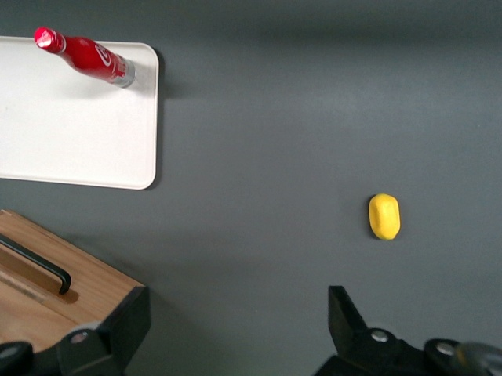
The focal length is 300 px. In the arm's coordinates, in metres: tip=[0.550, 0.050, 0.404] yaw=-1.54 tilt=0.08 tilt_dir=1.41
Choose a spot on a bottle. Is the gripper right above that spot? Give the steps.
Bottle: at (84, 55)
Spot straight below the gripper: (267, 191)
Offset right in the image: about -0.248 m
Offset up in the image: about 0.214 m
Image right, in the arm's axes = (cos(yaw), sin(yaw)) = (cos(-1.54), sin(-1.54)) = (0.031, -1.000)
Image up, in the arm's axes = (-sin(yaw), cos(yaw)) = (1.000, 0.031)
Move = offset right * image right + offset up * image up = -0.248 * (0.031, -1.000) + 0.214 * (1.000, 0.031) = (0.206, 0.255) m
Goal = tip + move = (0.550, 0.050) + (0.206, 0.255) = (0.756, 0.305) m
Distance to move = sqrt(0.206^2 + 0.255^2) = 0.328 m
Lined up (within 0.02 m)? 0.328 >= 0.02, so no
